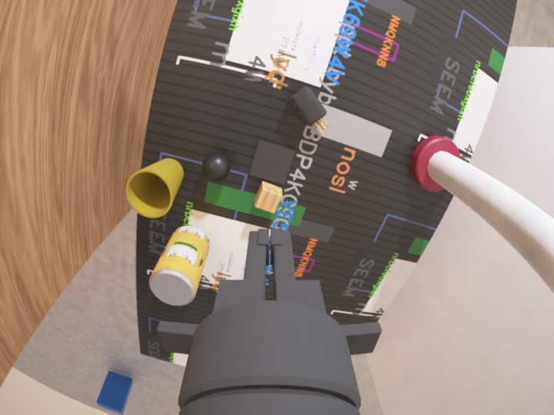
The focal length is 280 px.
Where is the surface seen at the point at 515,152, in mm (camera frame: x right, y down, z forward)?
(532, -123, 451)

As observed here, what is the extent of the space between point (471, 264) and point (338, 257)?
352 millimetres

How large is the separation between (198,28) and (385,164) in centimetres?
33.5

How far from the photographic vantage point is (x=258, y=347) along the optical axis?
70 millimetres

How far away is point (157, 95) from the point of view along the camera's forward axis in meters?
0.345

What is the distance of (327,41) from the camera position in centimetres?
32.2

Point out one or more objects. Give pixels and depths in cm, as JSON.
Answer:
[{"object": "cup", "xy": [154, 189], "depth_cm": 37.6}, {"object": "cube", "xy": [268, 197], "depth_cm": 38.5}, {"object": "tile", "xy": [271, 161], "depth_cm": 39.0}, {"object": "can", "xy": [180, 267], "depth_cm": 33.9}, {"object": "charger", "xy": [308, 107], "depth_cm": 33.6}]

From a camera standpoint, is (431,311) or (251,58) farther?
(431,311)

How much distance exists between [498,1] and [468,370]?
721 millimetres

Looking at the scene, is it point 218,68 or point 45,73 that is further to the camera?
point 45,73

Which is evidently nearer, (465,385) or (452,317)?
(465,385)

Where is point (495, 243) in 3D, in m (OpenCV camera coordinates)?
(0.476, 0.078, 0.470)

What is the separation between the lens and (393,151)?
39.2 centimetres

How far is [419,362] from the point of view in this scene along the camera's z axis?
58.2cm

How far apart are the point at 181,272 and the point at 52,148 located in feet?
1.655

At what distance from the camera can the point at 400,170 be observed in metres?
0.406

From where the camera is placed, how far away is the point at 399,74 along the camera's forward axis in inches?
13.41

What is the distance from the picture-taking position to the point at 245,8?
0.980ft
